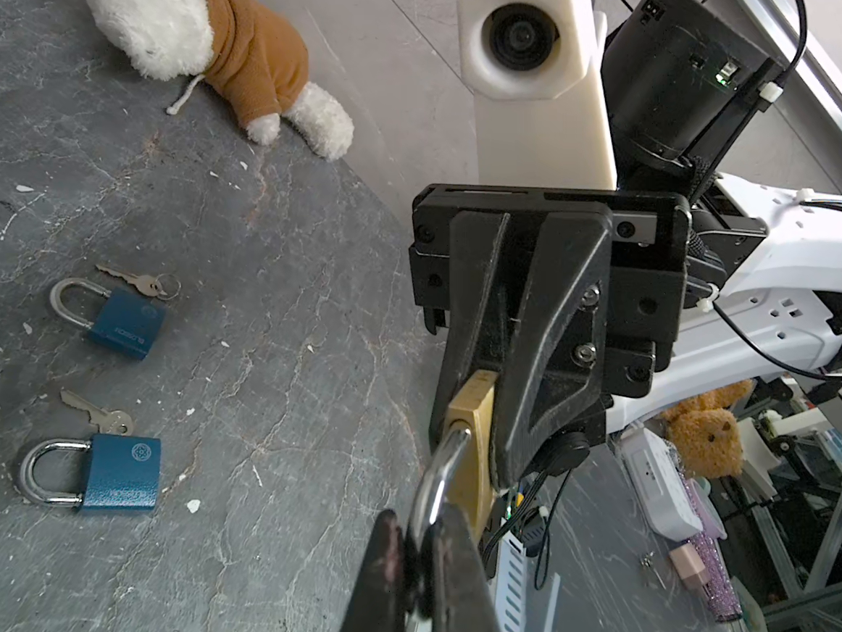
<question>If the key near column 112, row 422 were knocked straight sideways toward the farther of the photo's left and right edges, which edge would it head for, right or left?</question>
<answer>Right</answer>
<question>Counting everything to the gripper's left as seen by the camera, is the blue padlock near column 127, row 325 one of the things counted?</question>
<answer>Yes</answer>
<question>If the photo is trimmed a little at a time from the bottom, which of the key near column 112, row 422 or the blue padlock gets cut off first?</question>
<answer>The key</answer>
